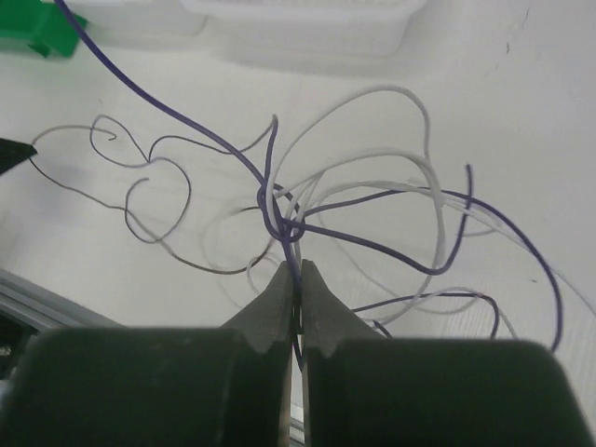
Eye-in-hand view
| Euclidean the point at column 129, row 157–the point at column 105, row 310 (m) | 0.202 |
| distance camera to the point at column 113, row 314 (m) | 0.438 |
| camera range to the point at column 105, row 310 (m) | 0.442 |
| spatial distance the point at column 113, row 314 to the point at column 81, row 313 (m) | 0.049 |
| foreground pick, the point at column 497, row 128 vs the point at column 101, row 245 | point at column 497, row 128 |
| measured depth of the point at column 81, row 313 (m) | 0.451 |
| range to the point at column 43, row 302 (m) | 0.470 |
